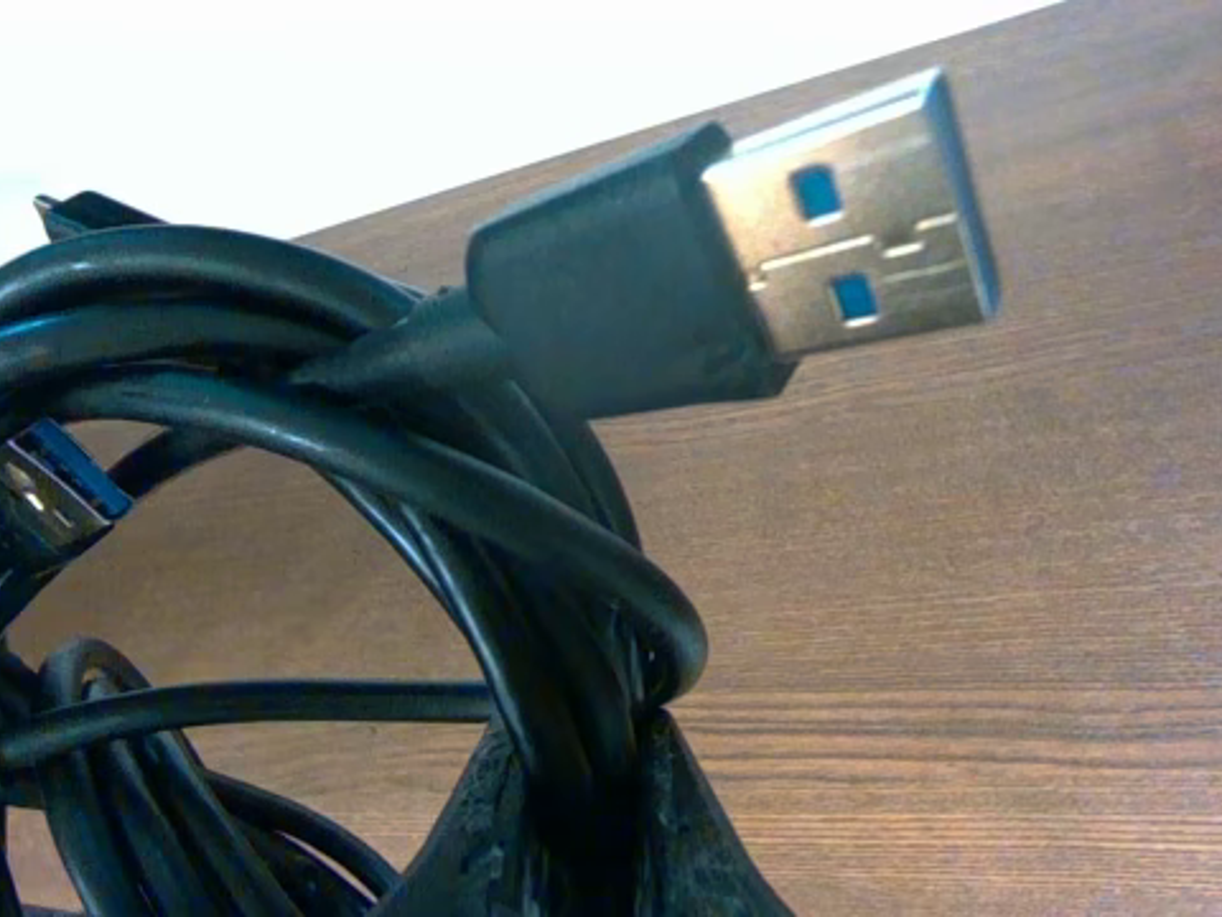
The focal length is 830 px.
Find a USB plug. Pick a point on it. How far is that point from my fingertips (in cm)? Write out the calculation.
Where the fingertips would meet: pixel (602, 758), depth ≈ 9.5 cm
USB plug: pixel (726, 255), depth ≈ 6.2 cm
Ahead = object depth − fingertip depth = 6.2 − 9.5 = -3.3 cm
Right of the fingertips ≈ 0.9 cm
Down from the fingertips ≈ -5.0 cm
Distance = √(ahead² + right² + down²) = √((-3.3)² + 0.9² + (-5.0)²) = 6.1 cm
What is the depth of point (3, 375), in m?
0.084
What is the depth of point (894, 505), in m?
0.386
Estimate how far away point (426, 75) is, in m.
0.538
